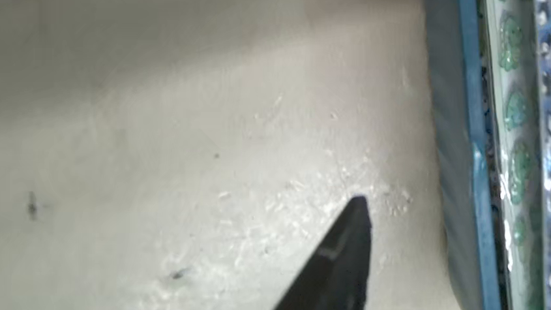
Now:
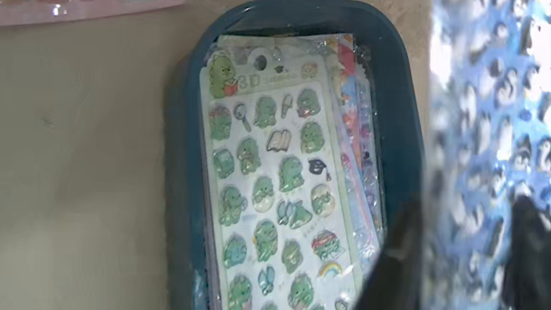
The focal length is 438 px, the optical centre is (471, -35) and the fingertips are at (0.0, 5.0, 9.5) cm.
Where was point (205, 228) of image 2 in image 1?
[484, 70]
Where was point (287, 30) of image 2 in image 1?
out of view
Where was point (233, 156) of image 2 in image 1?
out of view
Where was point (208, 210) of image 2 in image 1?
[486, 42]
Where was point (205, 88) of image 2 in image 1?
out of view
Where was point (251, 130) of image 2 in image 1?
out of view
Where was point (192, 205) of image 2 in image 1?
[464, 39]
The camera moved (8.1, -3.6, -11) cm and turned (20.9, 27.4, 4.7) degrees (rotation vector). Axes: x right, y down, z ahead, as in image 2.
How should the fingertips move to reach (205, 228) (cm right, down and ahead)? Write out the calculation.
Match in image 1: (484, 70)
Lens distortion: small, but non-square pixels can throw off triangulation
Depth: about 23.1 cm
Right of the camera: about -14.0 cm
Down from the camera: about 13.0 cm
From the fingertips = (right, down, depth) - fingertips = (-14.0, 13.0, 23.1) - (0.0, 5.0, 9.5) = (-14.0, 8.0, 13.6) cm
Would closing now pinch that exact spot? no
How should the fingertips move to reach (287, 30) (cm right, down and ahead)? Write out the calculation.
Match in image 1: out of view, so can't triangulate
Depth: about 31.2 cm
Right of the camera: about -13.1 cm
Down from the camera: about 4.3 cm
From the fingertips = (right, down, depth) - fingertips = (-13.1, 4.3, 31.2) - (0.0, 5.0, 9.5) = (-13.1, -0.7, 21.7) cm
Would closing now pinch that exact spot? no
